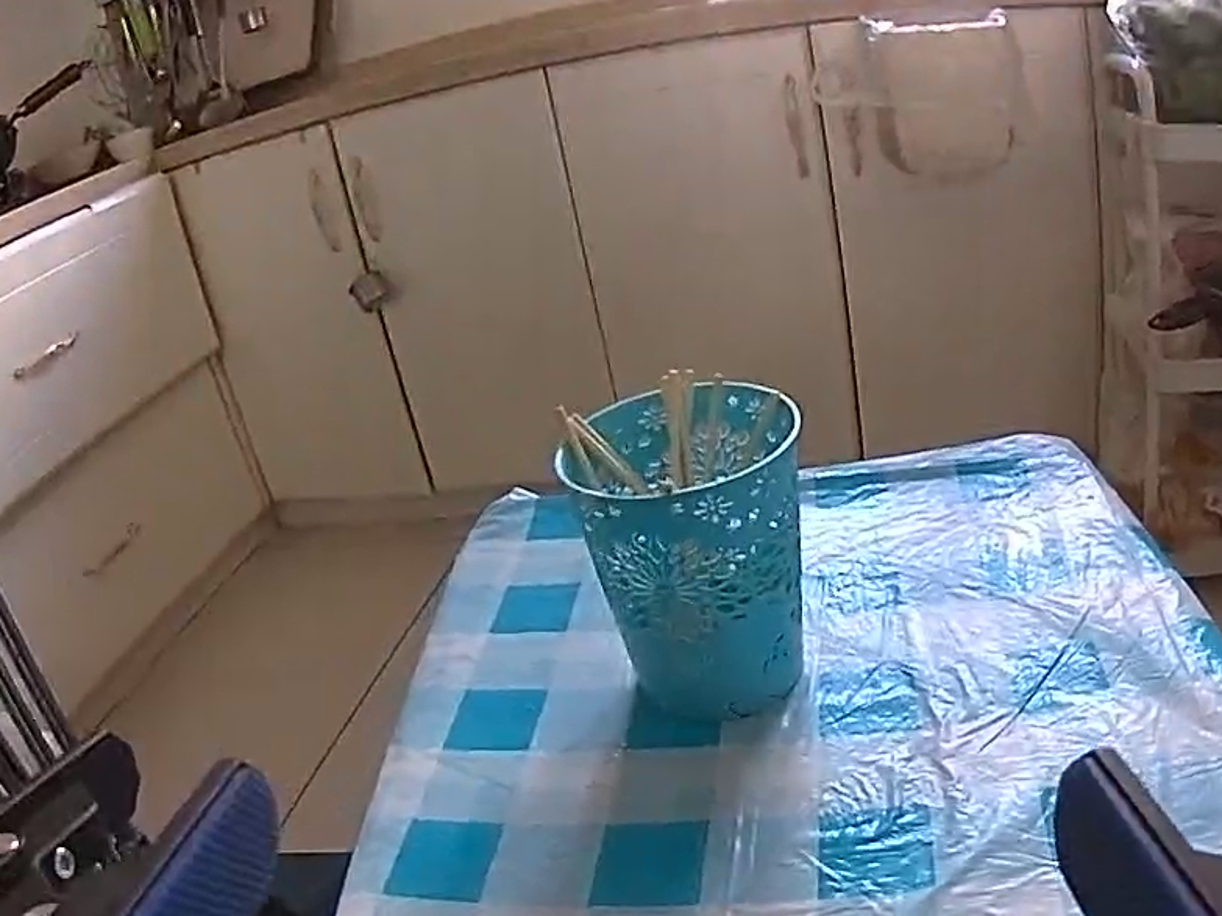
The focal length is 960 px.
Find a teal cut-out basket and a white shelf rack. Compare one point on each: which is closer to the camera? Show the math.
Teal cut-out basket: at (698, 571), depth ≈ 47.2 cm
White shelf rack: at (1140, 149), depth ≈ 91.6 cm
Compare the depths: 47.2 < 91.6
Closer: teal cut-out basket
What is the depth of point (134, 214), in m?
1.33
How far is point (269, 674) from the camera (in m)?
1.37
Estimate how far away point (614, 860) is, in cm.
45.4
